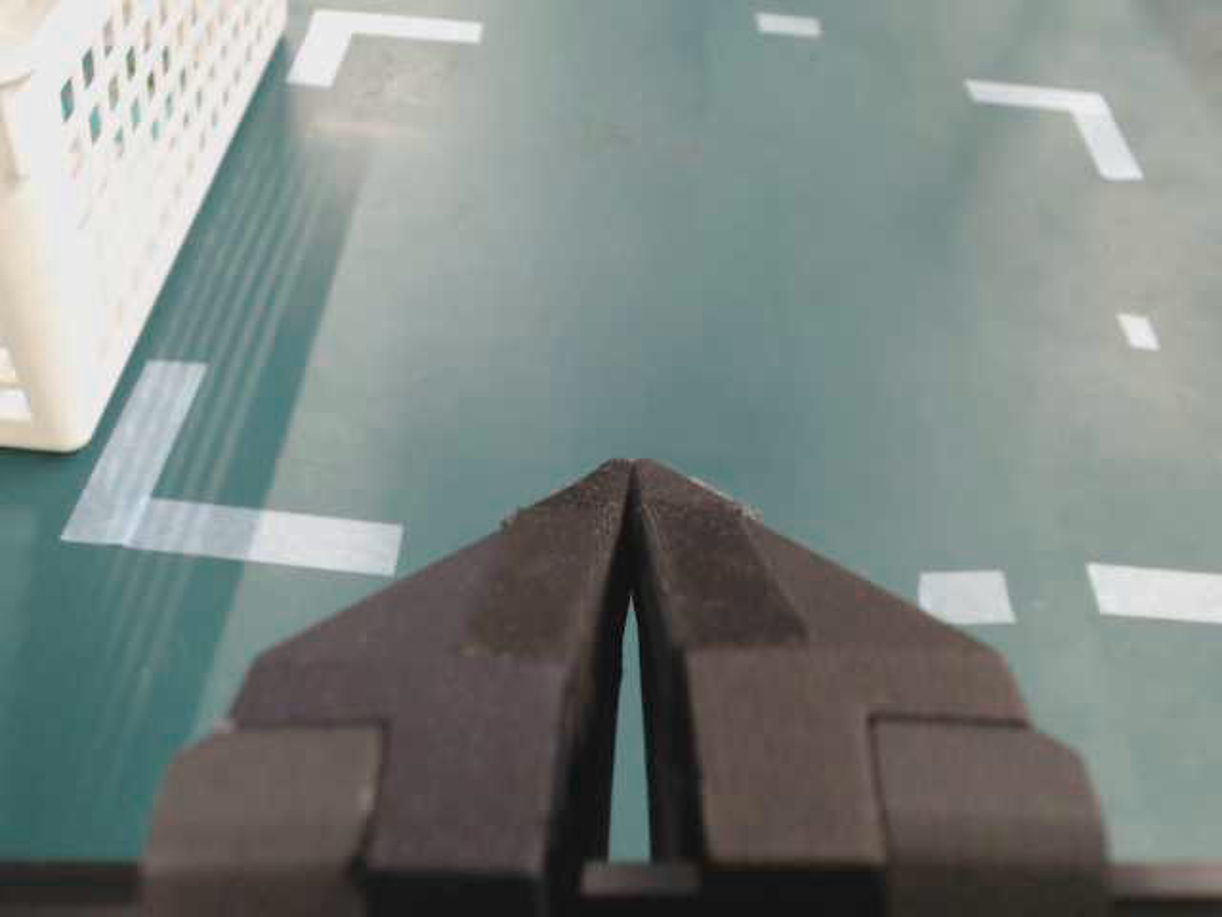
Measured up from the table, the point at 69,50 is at 11.6cm.
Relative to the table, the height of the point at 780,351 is 0.0cm.
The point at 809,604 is 20.0cm above the table.
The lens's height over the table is 26.2cm.
